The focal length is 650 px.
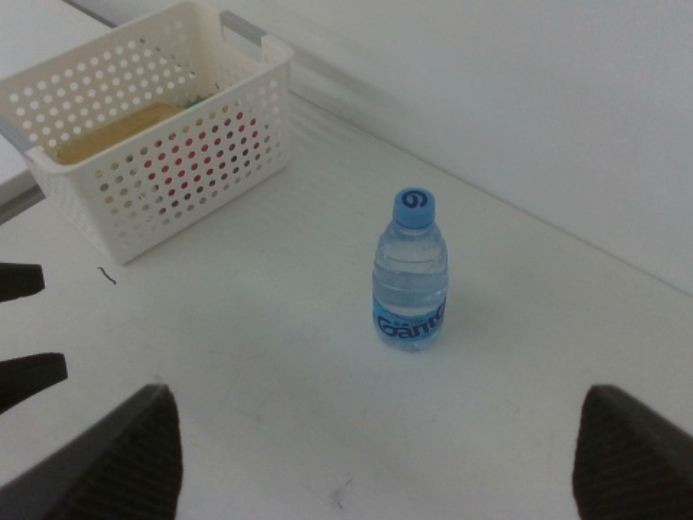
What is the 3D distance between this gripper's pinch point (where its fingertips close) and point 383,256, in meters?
0.41

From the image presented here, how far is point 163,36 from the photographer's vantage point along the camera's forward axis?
739 mm

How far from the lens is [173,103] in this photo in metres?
0.80

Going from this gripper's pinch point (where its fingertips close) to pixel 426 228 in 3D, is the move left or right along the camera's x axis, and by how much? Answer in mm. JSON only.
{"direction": "right", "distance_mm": 55}

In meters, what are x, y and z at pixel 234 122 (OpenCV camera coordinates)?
(-0.112, -0.138, 0.650)

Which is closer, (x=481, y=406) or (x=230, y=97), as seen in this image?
(x=481, y=406)

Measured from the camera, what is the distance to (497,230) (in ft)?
2.28

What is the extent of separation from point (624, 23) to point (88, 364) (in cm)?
53.4

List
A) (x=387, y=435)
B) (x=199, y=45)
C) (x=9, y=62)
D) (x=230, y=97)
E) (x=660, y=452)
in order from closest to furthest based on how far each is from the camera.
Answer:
(x=660, y=452) < (x=387, y=435) < (x=230, y=97) < (x=199, y=45) < (x=9, y=62)

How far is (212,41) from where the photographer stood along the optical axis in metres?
0.76

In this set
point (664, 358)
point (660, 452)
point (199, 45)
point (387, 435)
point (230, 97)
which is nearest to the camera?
point (660, 452)

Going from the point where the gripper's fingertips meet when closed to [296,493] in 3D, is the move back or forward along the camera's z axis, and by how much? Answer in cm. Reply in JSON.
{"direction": "forward", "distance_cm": 38.2}

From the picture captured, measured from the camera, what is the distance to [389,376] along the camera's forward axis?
1.877ft

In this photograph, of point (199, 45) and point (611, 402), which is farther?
point (199, 45)

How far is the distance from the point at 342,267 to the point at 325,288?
3.2cm

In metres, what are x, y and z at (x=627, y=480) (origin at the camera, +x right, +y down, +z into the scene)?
(0.042, 0.033, 0.100)

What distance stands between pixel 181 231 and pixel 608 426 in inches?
24.75

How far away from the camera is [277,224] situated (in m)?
0.70

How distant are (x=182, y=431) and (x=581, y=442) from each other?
0.47 metres

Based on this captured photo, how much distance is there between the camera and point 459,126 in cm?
70.5

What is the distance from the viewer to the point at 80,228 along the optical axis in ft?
2.16

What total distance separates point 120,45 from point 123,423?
2.263 ft

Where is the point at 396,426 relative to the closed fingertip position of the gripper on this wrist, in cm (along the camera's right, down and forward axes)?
(3.6, 10.5, 42.0)

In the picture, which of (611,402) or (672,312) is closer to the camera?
(611,402)

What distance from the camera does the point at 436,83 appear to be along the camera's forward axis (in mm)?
689

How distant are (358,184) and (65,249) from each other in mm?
323

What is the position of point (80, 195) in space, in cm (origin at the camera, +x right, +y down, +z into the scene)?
(-22.6, -5.5, 55.2)
